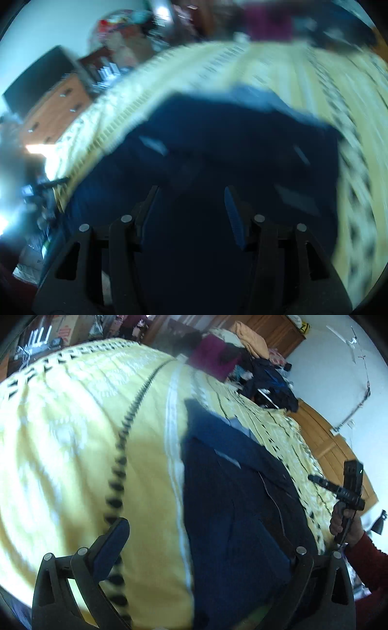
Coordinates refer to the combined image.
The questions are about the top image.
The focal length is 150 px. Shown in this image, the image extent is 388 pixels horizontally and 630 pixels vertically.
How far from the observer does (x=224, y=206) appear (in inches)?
7.96

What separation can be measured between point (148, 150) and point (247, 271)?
0.951ft

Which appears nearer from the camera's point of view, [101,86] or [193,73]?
[193,73]

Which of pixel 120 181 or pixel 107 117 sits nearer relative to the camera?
pixel 120 181

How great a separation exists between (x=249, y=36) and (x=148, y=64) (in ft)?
3.40

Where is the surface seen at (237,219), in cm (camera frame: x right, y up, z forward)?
(2.6, -3.7, 7.7)

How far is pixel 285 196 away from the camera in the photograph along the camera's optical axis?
0.575 feet

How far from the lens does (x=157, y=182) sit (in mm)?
258

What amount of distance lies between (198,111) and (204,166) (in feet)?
0.56

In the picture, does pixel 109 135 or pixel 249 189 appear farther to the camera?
pixel 109 135

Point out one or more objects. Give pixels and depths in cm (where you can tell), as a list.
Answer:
- wooden dresser (56, 109)
- dark screen (36, 75)
- navy garment (218, 136): 29.8 cm

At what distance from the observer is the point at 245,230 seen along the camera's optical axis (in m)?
0.07

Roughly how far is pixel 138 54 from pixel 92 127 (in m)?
1.43

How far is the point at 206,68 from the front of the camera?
1.891 ft

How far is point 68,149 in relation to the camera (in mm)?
458

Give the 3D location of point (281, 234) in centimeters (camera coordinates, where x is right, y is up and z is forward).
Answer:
(4.8, -4.3, 6.1)

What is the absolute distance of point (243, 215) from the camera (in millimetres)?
77

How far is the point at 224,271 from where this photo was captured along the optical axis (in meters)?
0.14
